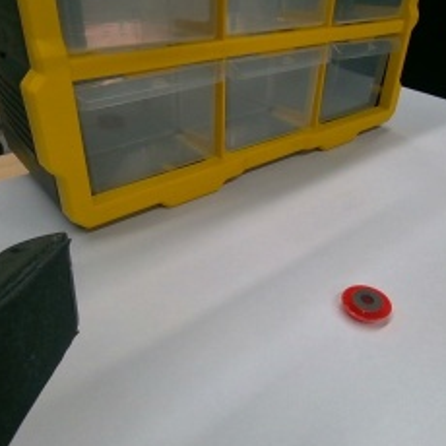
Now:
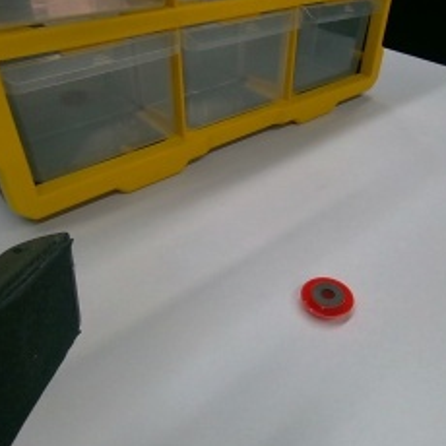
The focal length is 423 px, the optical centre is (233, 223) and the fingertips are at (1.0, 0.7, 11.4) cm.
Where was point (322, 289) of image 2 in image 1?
[361, 295]
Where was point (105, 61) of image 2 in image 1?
[162, 85]
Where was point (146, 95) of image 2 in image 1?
[184, 120]
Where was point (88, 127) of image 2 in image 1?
[130, 147]
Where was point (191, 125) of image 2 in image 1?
[228, 147]
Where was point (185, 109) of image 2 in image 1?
[225, 132]
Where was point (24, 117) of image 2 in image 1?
[87, 132]
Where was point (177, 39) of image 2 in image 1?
[222, 68]
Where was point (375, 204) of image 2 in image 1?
[402, 222]
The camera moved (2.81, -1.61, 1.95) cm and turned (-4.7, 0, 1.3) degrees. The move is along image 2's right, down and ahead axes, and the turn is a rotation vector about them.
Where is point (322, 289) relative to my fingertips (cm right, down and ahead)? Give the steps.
Match in image 1: (361, 295)
Lens distortion: small
Without the rotation = (361, 295) rotated by (4.7, 0, -1.3) degrees = (361, 257)
Shift in x = 361 - 322 = 39 px
Pixels from centre = 361 - 233 = 128 px
Depth = (focal length · move right - pixels from centre · move ahead) / shift = (423 · 2.81 - 128 · 1.95) / 39 = (1188.63 - 249.6) / 39 = 939.03 / 39 = 24.1 cm
Right of the camera = (x - centre x) · depth / focal length = (322 - 233) · 24.1 / 423 = 5.1 cm
Down from the camera = (y - centre y) · depth / focal length = (289 - 223) · 24.1 / 423 = 3.8 cm
Offset = (right, down, depth) - fingertips = (5.1, 3.8, 24.1) - (1.0, 0.7, 11.4) = (4.1, 3.1, 12.7) cm
If I closed now, would that point be between the fingertips? no
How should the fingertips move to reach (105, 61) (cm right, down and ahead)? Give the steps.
Match in image 1: (162, 85)
Lens distortion: small
Without the rotation = (162, 85) rotated by (4.7, 0, -1.3) degrees = (156, 47)
Shift in x = 156 - 105 = 51 px
Pixels from centre = 156 - 233 = -77 px
Depth = (focal length · move right - pixels from centre · move ahead) / shift = (423 · 2.81 - (-77) · 1.95) / 51 = (1188.63 - (-150.15)) / 51 = 1338.78 / 51 = 26.3 cm
Right of the camera = (x - centre x) · depth / focal length = (105 - 233) · 26.3 / 423 = -8.0 cm
Down from the camera = (y - centre y) · depth / focal length = (61 - 223) · 26.3 / 423 = -10.1 cm
Offset = (right, down, depth) - fingertips = (-8.0, -10.1, 26.3) - (1.0, 0.7, 11.4) = (-9.0, -10.8, 14.9) cm
If I closed now, would that point be between the fingertips? no
